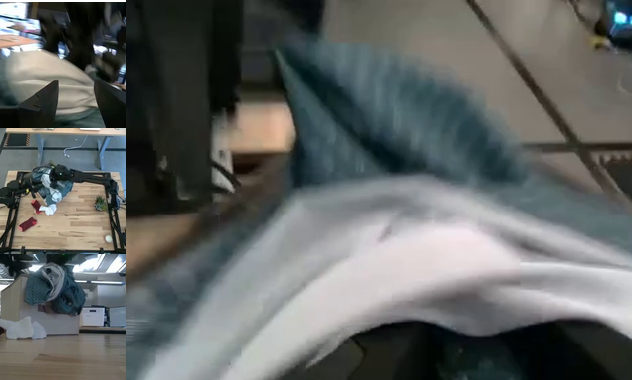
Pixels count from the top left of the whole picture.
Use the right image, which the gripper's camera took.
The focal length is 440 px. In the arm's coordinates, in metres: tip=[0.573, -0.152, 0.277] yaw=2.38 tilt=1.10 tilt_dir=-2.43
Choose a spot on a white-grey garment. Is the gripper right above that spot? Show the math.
White-grey garment: at (461, 268)
Going straight down, the gripper lands at: (475, 316)
Offset right in the picture ≈ -0.009 m
Offset up in the picture ≈ -0.003 m
Picture right, in the arm's axes = (cos(yaw), sin(yaw)) = (cos(2.38), sin(2.38)) = (-0.724, 0.690)
Picture up, in the arm's axes = (-sin(yaw), cos(yaw)) = (-0.690, -0.724)
Move = offset right × picture right + offset up × picture up = -0.009 × (-0.724, 0.690) + (-0.003) × (-0.690, -0.724) = (0.009, -0.004) m
Target = tip + move = (0.573, -0.152) + (0.009, -0.004) = (0.582, -0.156) m
Length of the move = √(0.009² + (-0.004)²) = 0.010 m
Lined up (within 0.02 m)? 0.010 < 0.02, so yes
